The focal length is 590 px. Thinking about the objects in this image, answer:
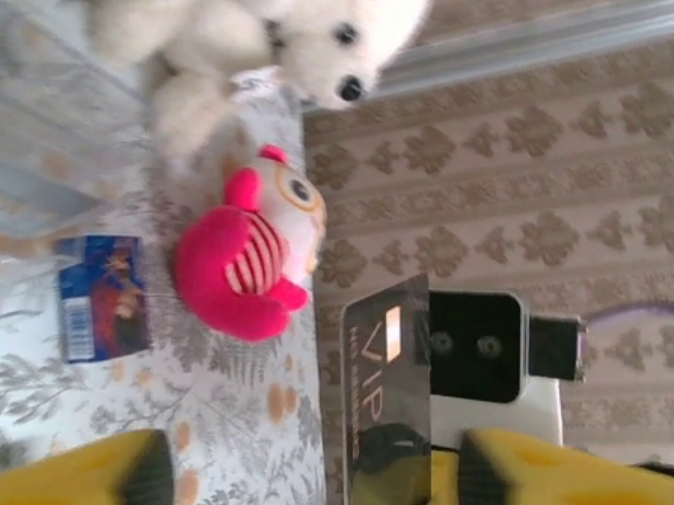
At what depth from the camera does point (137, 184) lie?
423 mm

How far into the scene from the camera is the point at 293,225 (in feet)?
1.657

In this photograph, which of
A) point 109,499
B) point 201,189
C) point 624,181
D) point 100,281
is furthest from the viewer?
point 624,181

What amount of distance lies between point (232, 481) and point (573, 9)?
2.170 ft

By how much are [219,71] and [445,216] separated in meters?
0.443

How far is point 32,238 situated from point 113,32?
6.15 inches

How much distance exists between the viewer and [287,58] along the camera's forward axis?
39.3cm

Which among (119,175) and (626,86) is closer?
(119,175)

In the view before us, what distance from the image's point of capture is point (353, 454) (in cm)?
11.4

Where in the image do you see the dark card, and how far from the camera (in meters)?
[388,406], 0.128 meters

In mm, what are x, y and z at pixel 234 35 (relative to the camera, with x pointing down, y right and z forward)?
(-148, -70, 393)

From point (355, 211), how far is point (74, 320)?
1.758ft

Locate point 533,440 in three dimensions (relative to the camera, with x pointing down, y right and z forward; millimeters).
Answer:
(27, 28, 86)

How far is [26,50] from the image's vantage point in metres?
0.332

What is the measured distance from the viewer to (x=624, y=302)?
706 mm

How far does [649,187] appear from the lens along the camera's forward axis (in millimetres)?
715

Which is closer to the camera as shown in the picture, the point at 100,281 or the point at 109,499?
the point at 109,499

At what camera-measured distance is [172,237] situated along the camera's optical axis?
46.0cm
